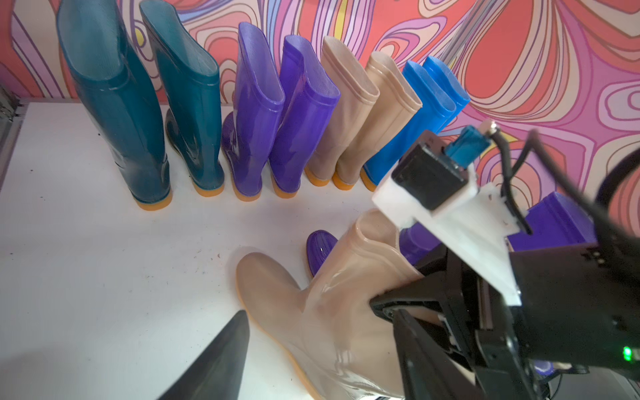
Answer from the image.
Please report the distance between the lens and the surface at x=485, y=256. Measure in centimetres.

About 12.7 centimetres.

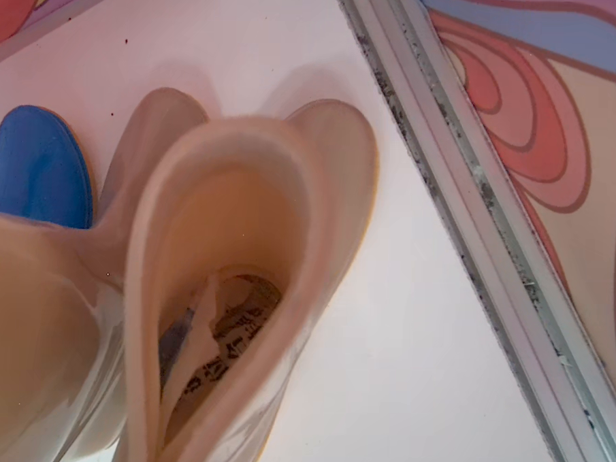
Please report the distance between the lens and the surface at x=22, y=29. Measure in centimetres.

About 37.8 centimetres.

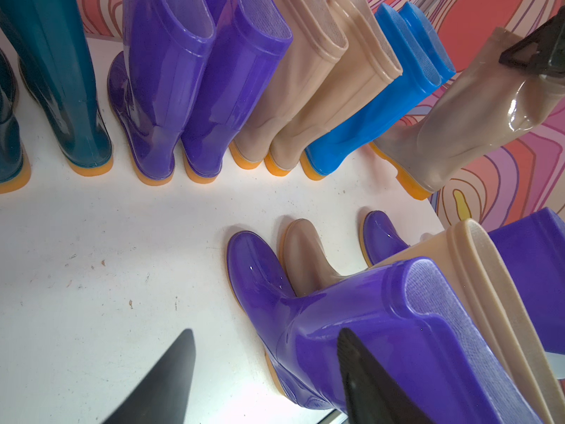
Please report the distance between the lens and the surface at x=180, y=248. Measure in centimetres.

About 35.4 centimetres.

